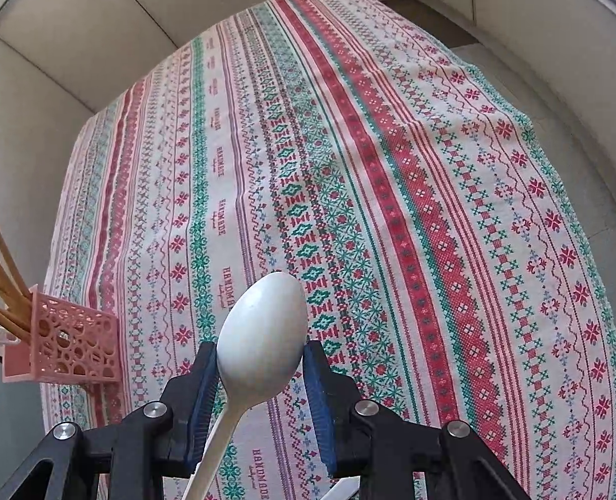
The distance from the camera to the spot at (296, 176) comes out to 25 cm.
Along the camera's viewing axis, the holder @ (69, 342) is 19 cm out.
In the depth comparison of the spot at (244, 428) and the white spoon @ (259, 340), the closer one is the white spoon @ (259, 340).
